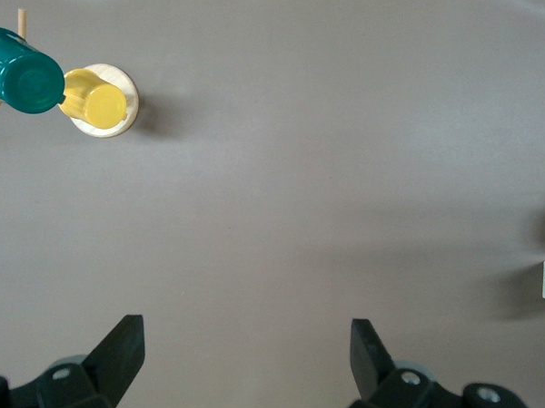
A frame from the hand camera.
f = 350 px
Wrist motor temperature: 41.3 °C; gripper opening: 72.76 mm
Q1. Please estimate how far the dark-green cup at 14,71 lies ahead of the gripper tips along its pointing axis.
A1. 20.6 cm.

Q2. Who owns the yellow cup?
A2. I can't tell from the photo who owns it.

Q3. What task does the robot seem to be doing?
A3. It may be handling cups on a wooden stand, though the gripper is not holding anything visible yet.

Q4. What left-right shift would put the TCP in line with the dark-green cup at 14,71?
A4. Left by 24.9 cm.

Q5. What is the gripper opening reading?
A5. 72.76 mm

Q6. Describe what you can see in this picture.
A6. A teal cup and a yellow cup sit by a round, pale wooden base at the upper left of a plain grey surface, with two black gripper fingers at the bottom and a sliver of something white at the right edge.

